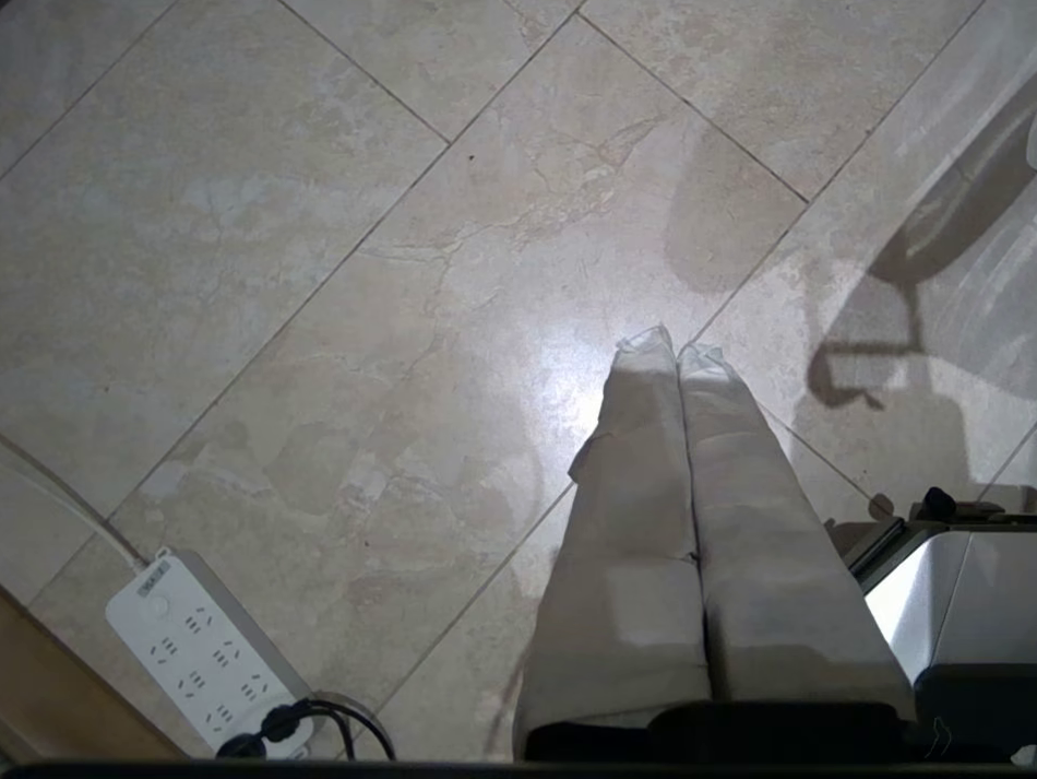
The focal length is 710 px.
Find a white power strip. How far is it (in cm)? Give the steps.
Pixel: (199, 644)
Edge pixels: (141, 572), (261, 720)
Apparent span = √((261 - 141)² + (720 - 572)²) = 191 px
True span ≈ 19.0 cm
Distance = focal length · true span / apparent span = 710 · 19.0 / 191 = 70.6 cm
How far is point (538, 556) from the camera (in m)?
0.729
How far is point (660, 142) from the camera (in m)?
0.767
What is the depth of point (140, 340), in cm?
73.8
